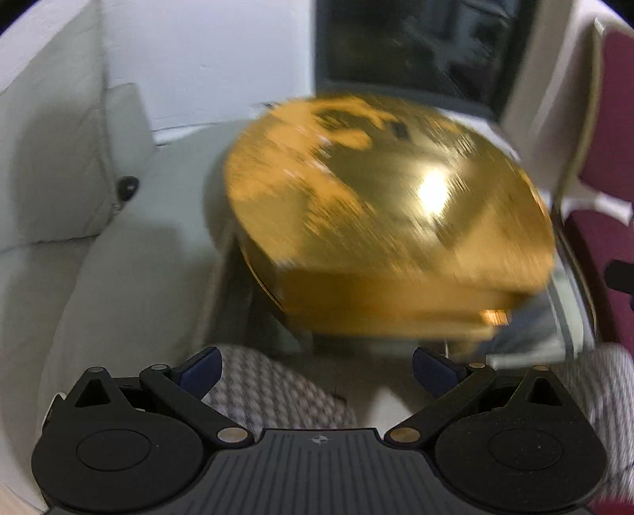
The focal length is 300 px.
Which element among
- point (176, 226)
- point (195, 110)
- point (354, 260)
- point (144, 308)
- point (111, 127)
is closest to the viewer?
point (354, 260)

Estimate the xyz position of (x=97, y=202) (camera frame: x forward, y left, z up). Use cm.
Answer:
(38.6, 38.4, 13.0)

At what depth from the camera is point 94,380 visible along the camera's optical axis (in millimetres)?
71

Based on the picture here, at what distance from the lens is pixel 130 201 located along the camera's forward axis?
36.8cm

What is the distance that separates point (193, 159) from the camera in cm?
40.5

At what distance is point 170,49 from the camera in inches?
15.62

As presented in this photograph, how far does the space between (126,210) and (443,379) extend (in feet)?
1.453

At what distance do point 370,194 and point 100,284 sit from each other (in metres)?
0.338

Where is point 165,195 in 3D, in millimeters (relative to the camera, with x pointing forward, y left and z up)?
(364, 221, 117)

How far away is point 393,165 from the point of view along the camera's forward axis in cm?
26.6

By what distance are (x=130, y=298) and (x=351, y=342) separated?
0.826 ft

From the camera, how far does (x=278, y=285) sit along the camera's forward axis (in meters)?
0.237

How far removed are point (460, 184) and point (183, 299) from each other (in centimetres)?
31.0

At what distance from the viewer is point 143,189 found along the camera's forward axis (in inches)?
14.85

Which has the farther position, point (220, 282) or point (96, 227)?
point (96, 227)

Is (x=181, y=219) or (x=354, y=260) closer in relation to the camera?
(x=354, y=260)

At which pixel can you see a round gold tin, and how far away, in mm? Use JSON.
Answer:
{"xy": [388, 221], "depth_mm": 231}

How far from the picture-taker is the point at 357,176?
0.837 ft

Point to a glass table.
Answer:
(566, 317)
